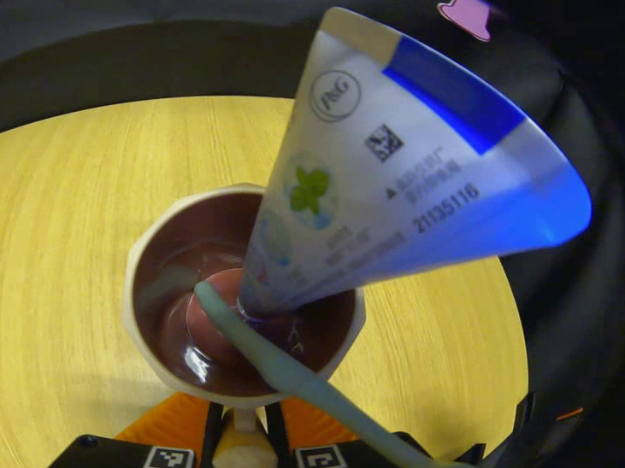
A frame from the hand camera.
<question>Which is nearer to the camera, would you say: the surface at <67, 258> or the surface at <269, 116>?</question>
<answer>It's the surface at <67, 258>.</answer>
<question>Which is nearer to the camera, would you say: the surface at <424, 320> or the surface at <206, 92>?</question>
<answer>It's the surface at <424, 320>.</answer>
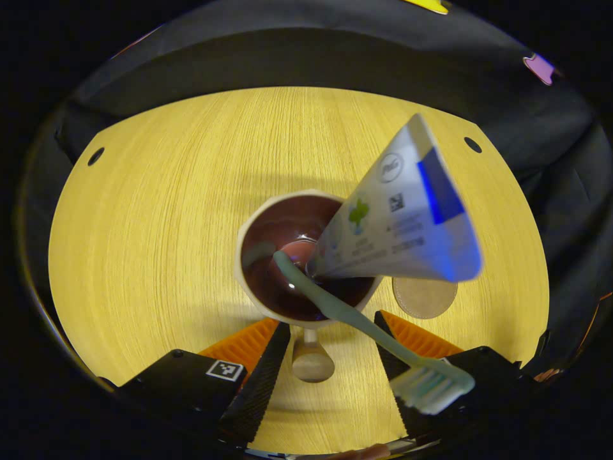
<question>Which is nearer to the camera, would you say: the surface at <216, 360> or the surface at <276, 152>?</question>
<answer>It's the surface at <216, 360>.</answer>
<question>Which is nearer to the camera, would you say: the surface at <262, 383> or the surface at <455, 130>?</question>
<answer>It's the surface at <262, 383>.</answer>
